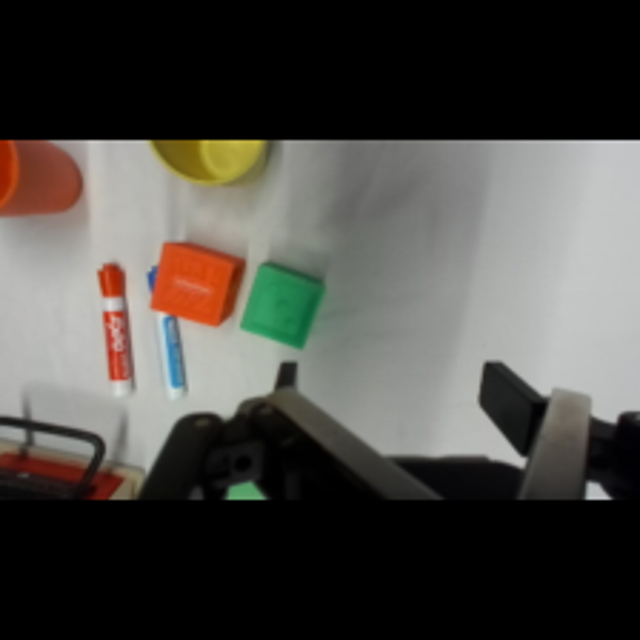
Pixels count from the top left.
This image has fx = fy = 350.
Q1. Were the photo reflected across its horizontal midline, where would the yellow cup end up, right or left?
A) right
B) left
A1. B) left

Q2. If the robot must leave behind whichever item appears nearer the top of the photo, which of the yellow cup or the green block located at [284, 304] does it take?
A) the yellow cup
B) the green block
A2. B) the green block

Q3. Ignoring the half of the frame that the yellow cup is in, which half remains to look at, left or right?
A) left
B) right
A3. B) right

